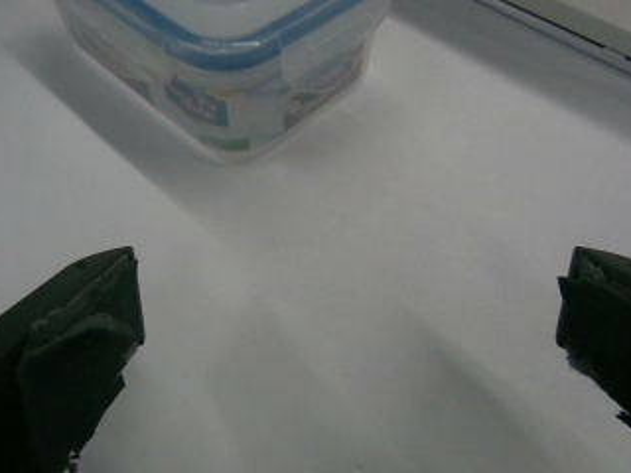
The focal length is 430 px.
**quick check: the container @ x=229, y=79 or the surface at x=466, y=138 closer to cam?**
The nearer one is the container @ x=229, y=79.

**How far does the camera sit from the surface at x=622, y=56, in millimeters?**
The camera is 195 mm from the surface at x=622, y=56.

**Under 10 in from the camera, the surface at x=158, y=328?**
Yes.

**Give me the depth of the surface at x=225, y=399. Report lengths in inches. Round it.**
I'd estimate 5 in.

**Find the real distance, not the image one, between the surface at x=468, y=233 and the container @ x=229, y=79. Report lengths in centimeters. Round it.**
The distance is about 9 cm.

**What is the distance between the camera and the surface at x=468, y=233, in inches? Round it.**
6 in.

